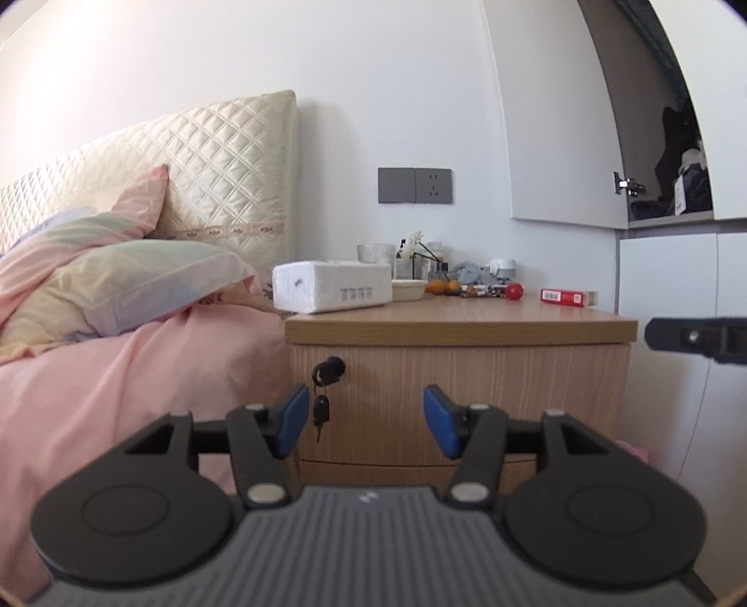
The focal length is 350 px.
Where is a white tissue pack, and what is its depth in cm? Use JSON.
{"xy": [333, 285], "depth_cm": 38.6}
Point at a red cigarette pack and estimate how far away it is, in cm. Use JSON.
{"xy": [568, 297], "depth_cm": 45.3}
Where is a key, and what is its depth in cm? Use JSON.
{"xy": [322, 406], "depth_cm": 32.8}
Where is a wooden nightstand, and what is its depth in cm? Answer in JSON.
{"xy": [460, 322], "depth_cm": 32.3}
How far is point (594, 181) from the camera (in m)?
0.686
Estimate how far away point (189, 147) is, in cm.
62.5
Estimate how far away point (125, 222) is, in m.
0.485
